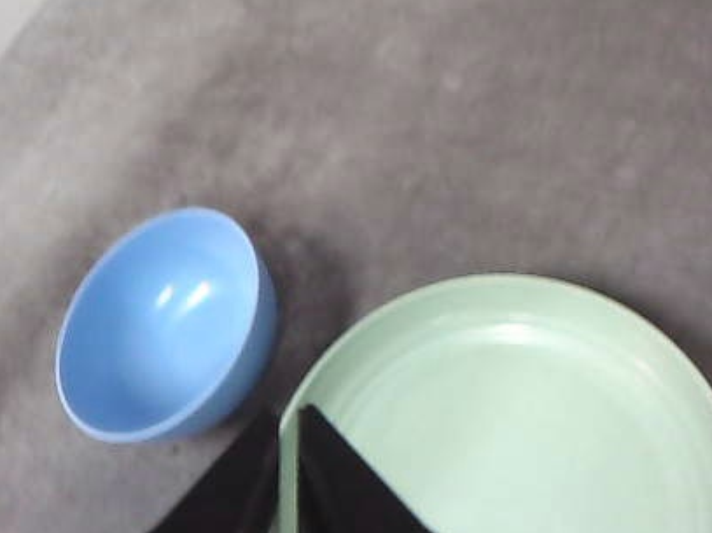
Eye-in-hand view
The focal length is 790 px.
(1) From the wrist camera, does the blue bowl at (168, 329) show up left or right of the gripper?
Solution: left
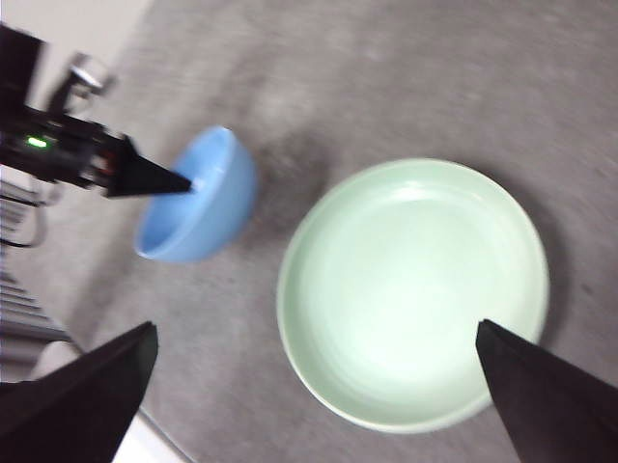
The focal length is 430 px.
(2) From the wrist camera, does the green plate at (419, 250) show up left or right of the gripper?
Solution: right
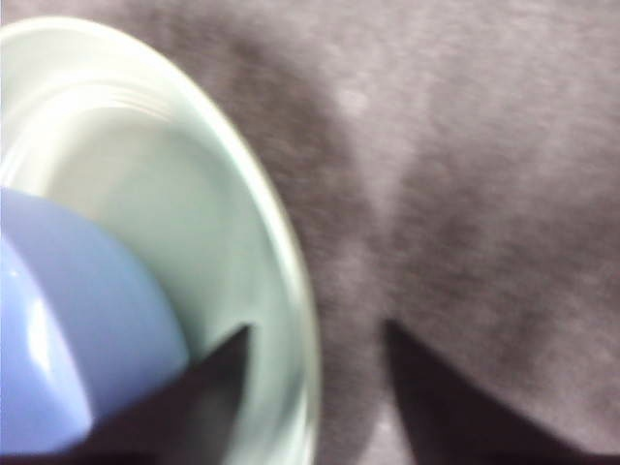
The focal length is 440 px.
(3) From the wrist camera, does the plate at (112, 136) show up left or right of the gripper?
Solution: left
